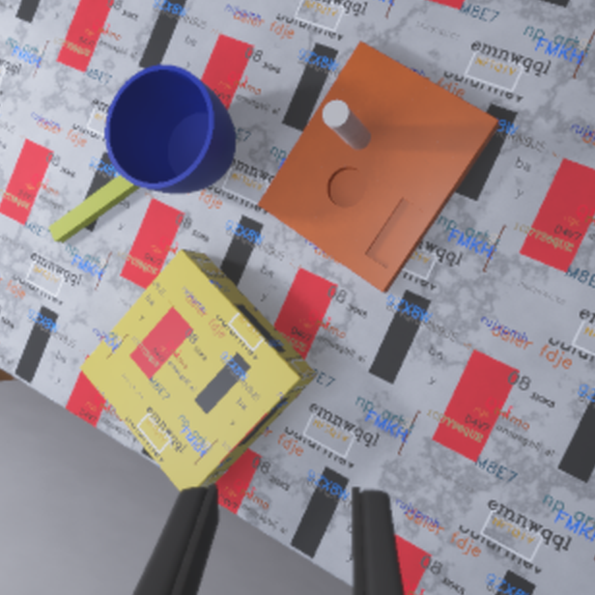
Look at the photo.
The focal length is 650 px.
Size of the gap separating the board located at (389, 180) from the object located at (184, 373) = 6.4 centimeters
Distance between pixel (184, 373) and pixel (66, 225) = 19.2 centimeters
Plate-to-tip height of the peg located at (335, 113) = 6.1 centimeters
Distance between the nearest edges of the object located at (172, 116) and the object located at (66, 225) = 1.5 centimeters
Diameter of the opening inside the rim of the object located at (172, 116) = 8.7 centimeters
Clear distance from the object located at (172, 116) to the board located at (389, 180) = 3.6 centimeters
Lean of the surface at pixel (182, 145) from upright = 90 deg
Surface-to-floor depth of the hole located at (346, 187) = 0.8 centimeters
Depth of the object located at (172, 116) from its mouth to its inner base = 6.3 centimeters
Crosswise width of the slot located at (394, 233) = 2.1 centimeters
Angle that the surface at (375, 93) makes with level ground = 0 deg
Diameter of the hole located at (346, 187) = 3.2 centimeters
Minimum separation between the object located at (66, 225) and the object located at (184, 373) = 8.6 centimeters
